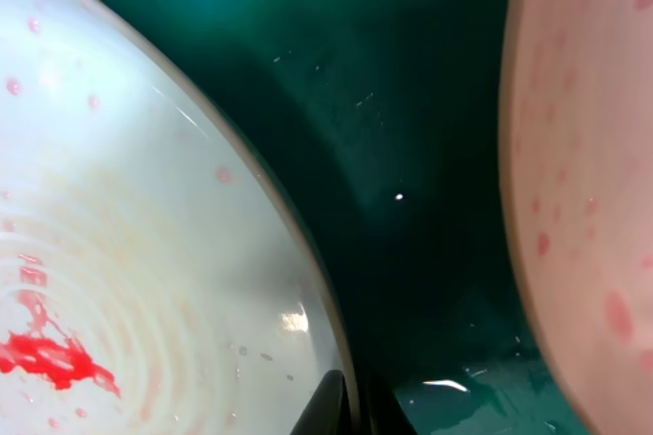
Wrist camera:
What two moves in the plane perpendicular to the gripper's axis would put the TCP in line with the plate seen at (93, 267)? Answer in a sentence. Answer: The gripper should go 6.1cm to the left and 2.3cm up.
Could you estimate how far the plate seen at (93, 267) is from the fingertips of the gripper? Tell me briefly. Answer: 6.7cm in a straight line.
